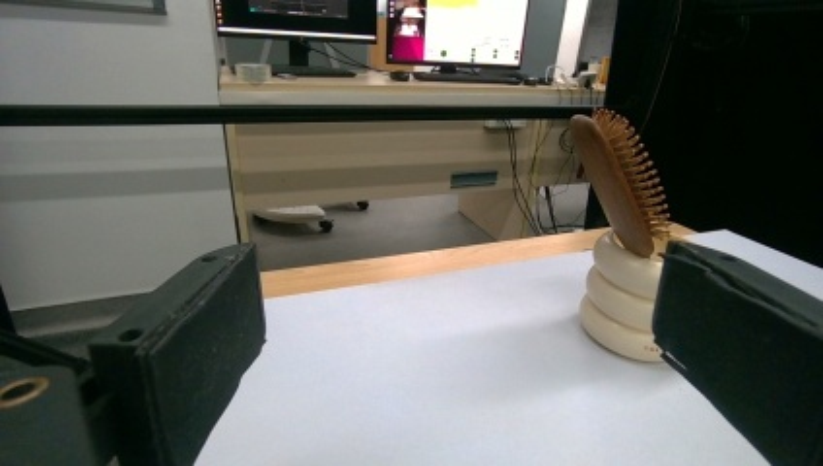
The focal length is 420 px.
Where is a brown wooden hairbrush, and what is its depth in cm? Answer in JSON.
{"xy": [622, 173], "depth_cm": 31.9}
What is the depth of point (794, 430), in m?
0.064
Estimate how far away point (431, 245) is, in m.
1.965
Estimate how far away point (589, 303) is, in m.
0.408
